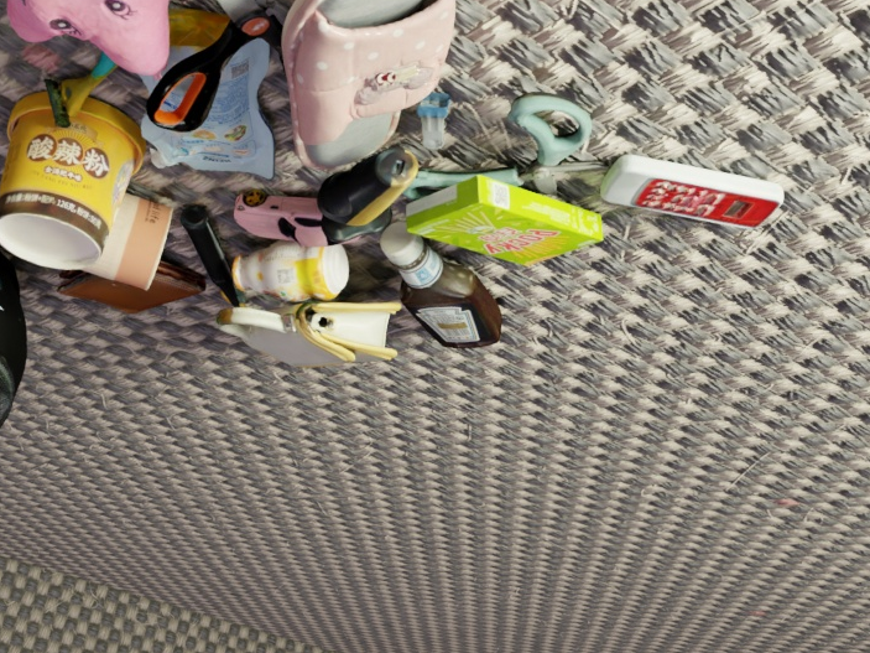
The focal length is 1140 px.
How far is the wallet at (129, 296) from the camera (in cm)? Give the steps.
Edge pixels: (65, 295), (204, 277)
Physical size across the view ≈ 14.7 cm
Size in pixels = √((204 − 65)² + (295 − 277)²) = 140 px
Depth = focal length × physical size ÷ size in pixels = 1140 × 14.7 ÷ 140 = 119.7 cm
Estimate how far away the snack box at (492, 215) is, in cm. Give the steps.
Edge pixels: (424, 197), (592, 244)
Physical size across the view ≈ 14.7 cm
Size in pixels = √((592 − 424)² + (244 − 197)²) = 174 px
Depth = focal length × physical size ÷ size in pixels = 1140 × 14.7 ÷ 174 = 96.3 cm
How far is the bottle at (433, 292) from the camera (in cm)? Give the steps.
Edge pixels: (385, 228), (492, 344)
Physical size across the view ≈ 15.3 cm
Size in pixels = √((492 − 385)² + (344 − 228)²) = 158 px
Depth = focal length × physical size ÷ size in pixels = 1140 × 15.3 ÷ 158 = 110.4 cm
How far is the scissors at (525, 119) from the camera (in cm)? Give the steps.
Edge pixels: (412, 182), (604, 170)
Physical size across the view ≈ 15.1 cm
Size in pixels = √((604 − 412)² + (182 − 170)²) = 192 px
Depth = focal length × physical size ÷ size in pixels = 1140 × 15.1 ÷ 192 = 89.7 cm
